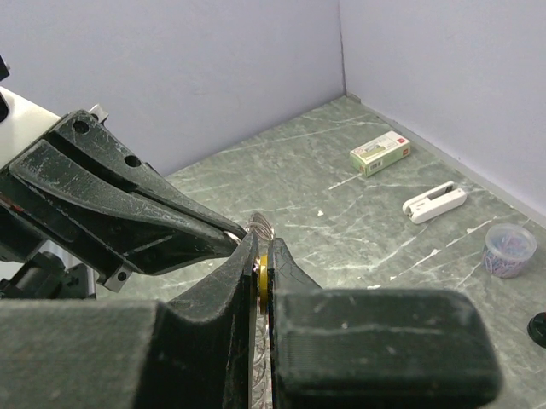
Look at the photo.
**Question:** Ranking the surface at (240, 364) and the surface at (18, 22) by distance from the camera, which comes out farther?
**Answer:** surface at (18, 22)

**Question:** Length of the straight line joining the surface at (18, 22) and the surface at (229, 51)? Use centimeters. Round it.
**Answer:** 37

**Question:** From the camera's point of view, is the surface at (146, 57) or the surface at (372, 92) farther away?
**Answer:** surface at (372, 92)

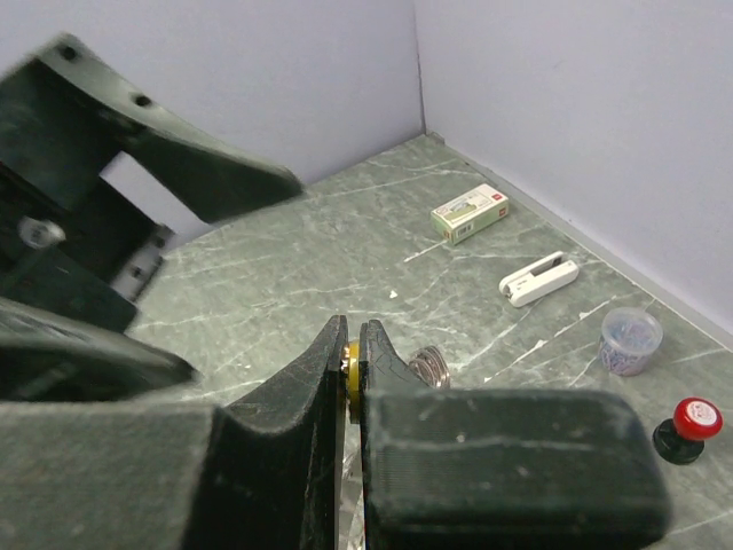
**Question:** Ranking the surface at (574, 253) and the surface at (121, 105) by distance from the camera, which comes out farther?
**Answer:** surface at (574, 253)

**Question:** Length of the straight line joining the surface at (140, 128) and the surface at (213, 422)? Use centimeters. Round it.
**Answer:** 20

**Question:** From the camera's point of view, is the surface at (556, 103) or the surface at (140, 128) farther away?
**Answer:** surface at (556, 103)

